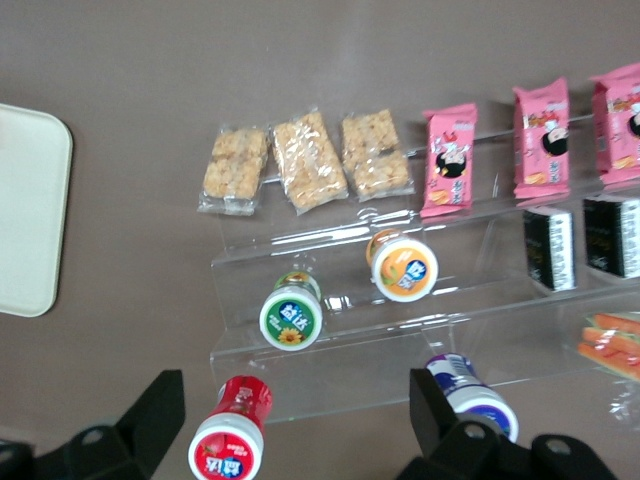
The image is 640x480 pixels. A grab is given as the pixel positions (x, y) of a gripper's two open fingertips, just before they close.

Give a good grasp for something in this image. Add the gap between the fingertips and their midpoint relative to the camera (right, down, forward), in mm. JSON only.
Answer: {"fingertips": [[367, 290], [430, 235]], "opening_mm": 77, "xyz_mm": [69, 21, 357]}

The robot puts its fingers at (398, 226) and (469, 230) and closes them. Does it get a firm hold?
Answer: No

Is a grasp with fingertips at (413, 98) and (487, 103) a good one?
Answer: No

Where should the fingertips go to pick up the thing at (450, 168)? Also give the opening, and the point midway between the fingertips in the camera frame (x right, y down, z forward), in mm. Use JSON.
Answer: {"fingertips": [[406, 165], [478, 172]], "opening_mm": 85, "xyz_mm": [137, -83, 446]}

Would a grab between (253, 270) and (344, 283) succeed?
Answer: No

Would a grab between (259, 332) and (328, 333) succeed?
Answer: Yes

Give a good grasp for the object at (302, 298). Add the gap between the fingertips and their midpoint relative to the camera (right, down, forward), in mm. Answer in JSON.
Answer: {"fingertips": [[254, 300], [332, 321]], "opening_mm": 76, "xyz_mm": [-29, 67, 364]}

